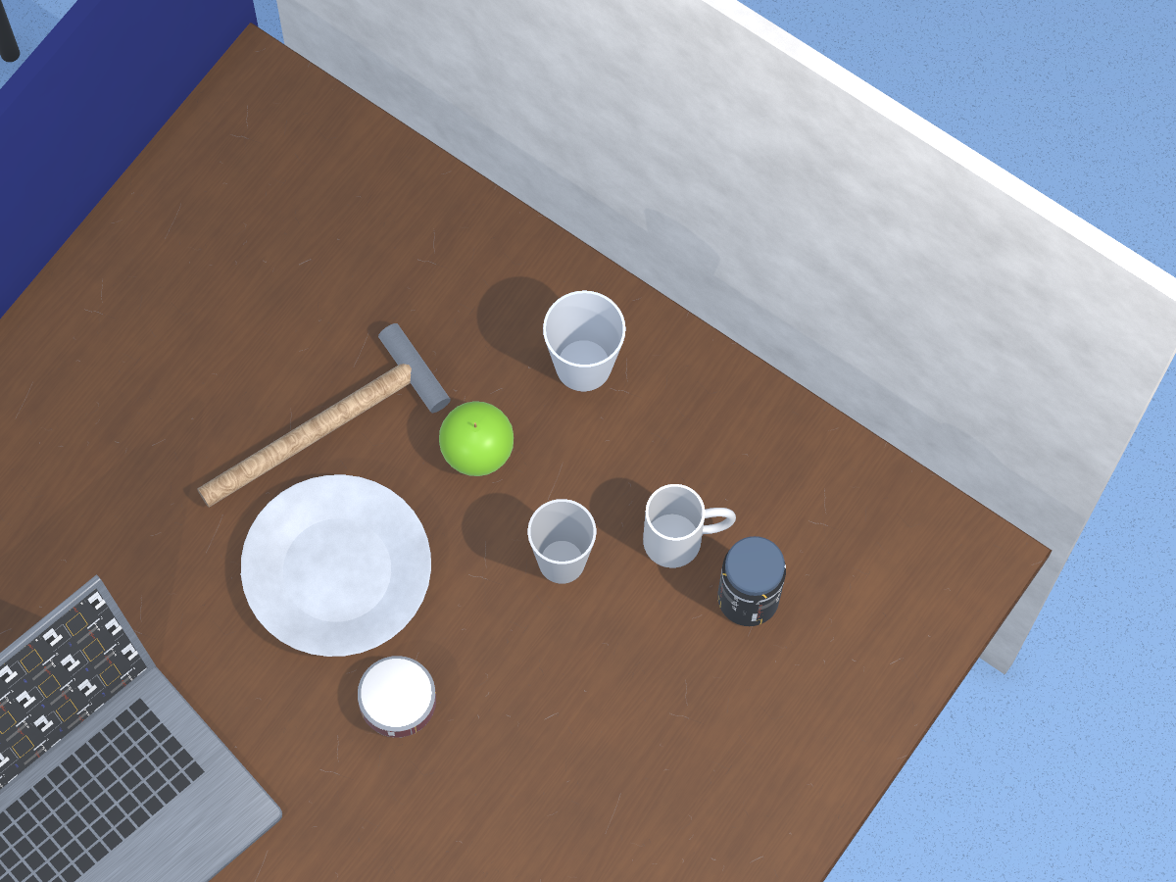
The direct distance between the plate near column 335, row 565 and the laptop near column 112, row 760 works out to 0.3 m.
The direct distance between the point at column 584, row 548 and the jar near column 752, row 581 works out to 0.2 m.
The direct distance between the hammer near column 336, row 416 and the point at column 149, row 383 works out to 0.2 m.
